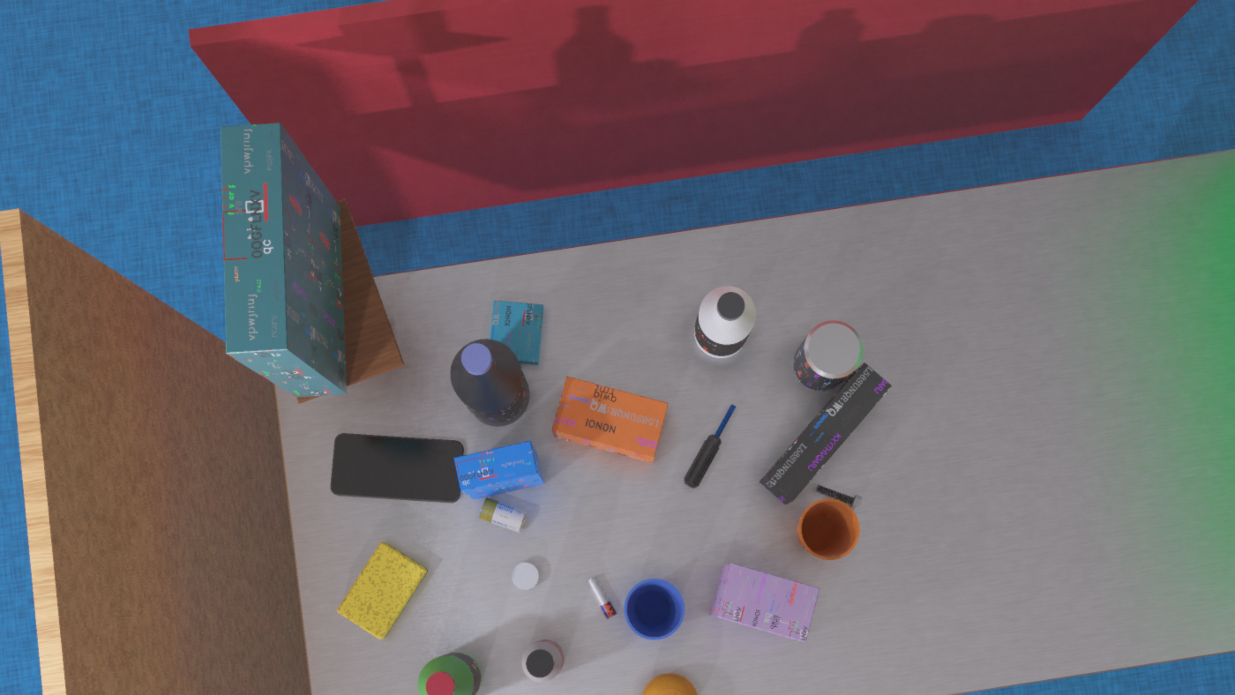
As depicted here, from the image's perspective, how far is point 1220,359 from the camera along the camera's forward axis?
1.919 metres

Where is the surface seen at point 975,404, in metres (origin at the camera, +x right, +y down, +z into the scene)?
(0.425, 0.068, 1.911)

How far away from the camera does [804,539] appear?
188.2 cm

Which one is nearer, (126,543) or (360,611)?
(126,543)

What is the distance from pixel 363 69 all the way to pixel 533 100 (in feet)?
0.962

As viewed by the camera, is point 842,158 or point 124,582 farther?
point 842,158

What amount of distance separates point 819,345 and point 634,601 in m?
0.364

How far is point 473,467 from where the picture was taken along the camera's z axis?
173.5cm

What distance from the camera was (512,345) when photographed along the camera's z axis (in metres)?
1.901

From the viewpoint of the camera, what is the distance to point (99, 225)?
2.676 meters

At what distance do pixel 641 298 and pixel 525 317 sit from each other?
5.61 inches

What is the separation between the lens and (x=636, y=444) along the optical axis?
1827 millimetres

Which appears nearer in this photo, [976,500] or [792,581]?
[792,581]

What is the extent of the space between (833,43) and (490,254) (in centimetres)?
78.7

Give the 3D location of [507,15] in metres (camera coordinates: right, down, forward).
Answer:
(-0.125, -0.379, 1.832)

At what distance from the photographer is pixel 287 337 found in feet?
4.474

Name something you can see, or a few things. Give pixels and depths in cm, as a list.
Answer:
- screwdriver (707, 454): 188.3 cm
- box (519, 328): 190.4 cm

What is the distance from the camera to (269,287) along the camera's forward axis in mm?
1370
